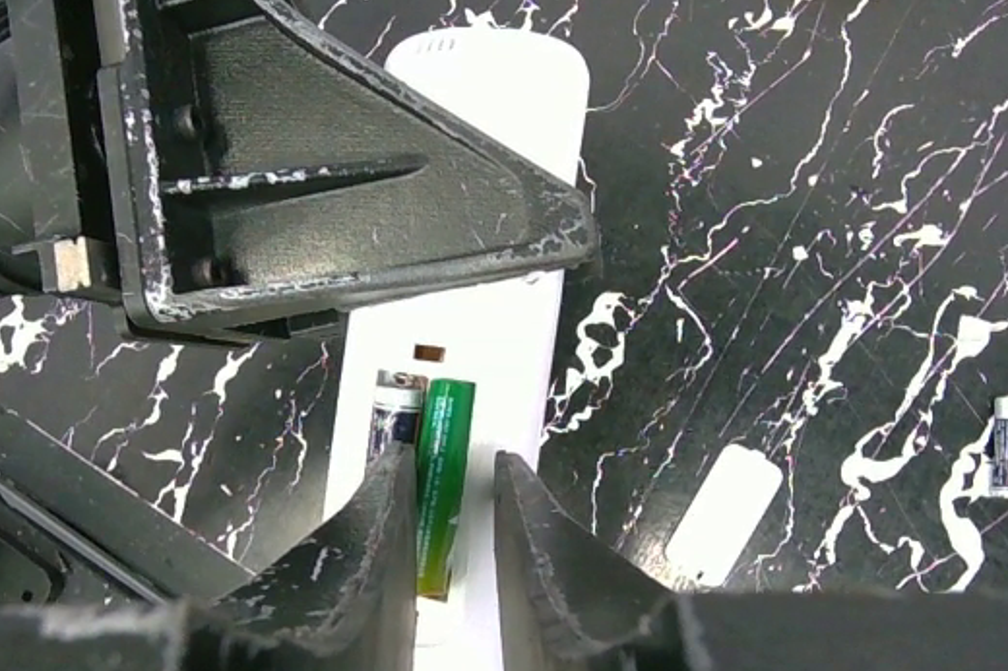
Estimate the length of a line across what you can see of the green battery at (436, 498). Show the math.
Physical size ≈ 4.3 cm
Endpoints: (426, 596), (450, 380)
Size in pixels = √((450 - 426)² + (596 - 380)²) = 217 px
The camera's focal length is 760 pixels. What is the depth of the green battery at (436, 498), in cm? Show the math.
Depth = focal length · physical size / size in pixels = 760 · 4.3 / 217 = 15.1 cm
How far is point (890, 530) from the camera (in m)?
0.319
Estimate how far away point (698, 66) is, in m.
0.373
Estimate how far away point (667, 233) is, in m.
0.360
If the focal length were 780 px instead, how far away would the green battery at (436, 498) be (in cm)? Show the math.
Depth = focal length · physical size / size in pixels = 780 · 4.3 / 217 = 15.5 cm
